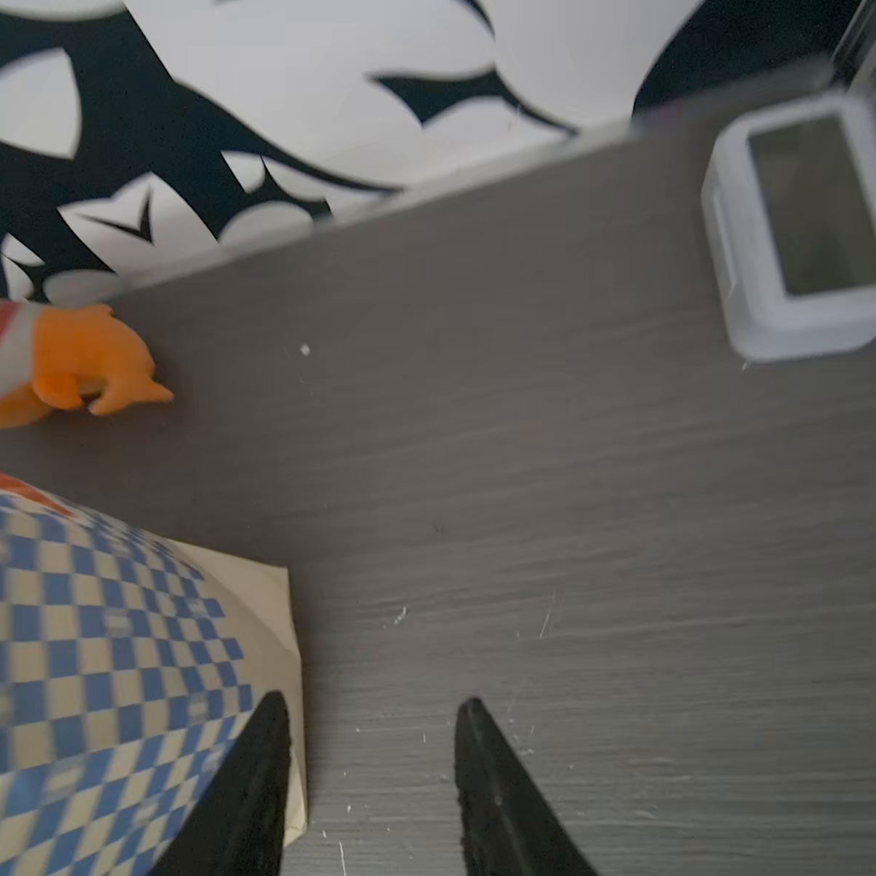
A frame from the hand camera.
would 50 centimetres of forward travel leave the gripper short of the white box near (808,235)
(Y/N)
N

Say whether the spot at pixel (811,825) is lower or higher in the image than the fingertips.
The spot at pixel (811,825) is lower in the image.

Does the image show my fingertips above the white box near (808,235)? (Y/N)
N.

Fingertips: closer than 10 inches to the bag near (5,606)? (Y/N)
Y

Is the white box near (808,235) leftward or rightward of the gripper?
Should be right.

